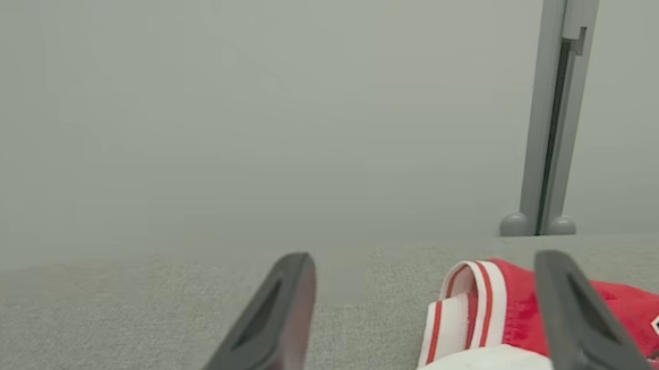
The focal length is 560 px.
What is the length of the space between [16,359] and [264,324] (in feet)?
1.10

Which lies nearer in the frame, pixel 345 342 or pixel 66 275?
pixel 345 342

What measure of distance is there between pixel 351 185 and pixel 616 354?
0.70m

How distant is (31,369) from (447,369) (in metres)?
0.25

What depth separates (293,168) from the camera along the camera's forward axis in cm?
77.2

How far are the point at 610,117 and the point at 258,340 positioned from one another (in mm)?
731

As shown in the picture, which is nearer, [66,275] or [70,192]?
[66,275]

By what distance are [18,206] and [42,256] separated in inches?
3.04

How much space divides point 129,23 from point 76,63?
85mm

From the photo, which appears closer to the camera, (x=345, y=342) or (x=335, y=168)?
(x=345, y=342)

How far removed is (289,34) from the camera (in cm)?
70.4

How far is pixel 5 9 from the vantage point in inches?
28.17

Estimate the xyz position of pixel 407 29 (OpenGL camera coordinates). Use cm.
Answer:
(9.6, 18.9, -69.0)

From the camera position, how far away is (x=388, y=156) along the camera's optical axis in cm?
75.6

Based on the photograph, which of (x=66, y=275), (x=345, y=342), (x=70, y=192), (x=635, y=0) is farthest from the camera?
(x=70, y=192)

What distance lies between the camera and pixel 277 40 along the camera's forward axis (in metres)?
0.71

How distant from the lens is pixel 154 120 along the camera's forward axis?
2.489 feet

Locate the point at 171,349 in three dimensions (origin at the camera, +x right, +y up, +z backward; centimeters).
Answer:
(-9.4, -10.0, -35.2)

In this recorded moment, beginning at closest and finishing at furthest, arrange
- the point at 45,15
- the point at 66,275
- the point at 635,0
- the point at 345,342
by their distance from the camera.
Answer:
1. the point at 345,342
2. the point at 66,275
3. the point at 635,0
4. the point at 45,15

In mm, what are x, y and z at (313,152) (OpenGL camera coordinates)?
(-19, 42, -761)

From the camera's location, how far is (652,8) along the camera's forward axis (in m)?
0.64

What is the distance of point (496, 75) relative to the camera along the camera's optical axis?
70.3 cm

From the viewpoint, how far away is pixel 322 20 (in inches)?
27.35
